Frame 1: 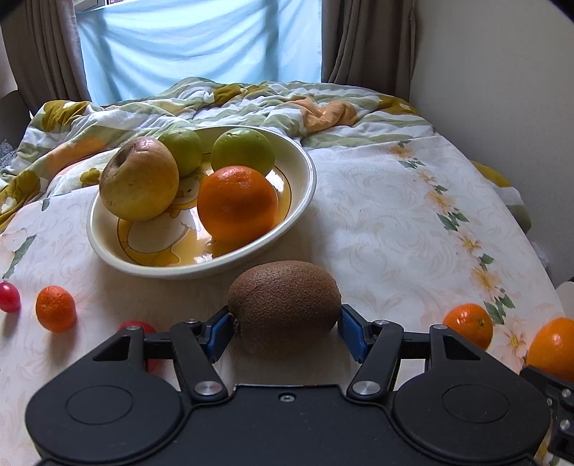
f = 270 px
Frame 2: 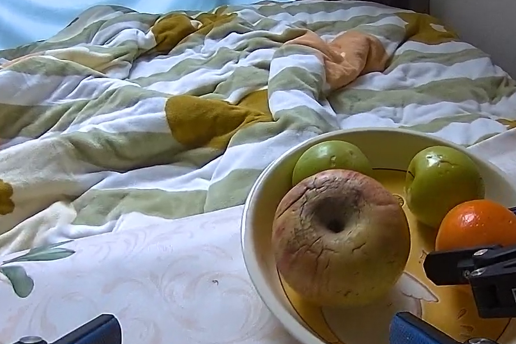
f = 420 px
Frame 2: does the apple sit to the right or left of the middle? Right.
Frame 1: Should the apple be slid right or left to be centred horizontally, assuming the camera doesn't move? Right.
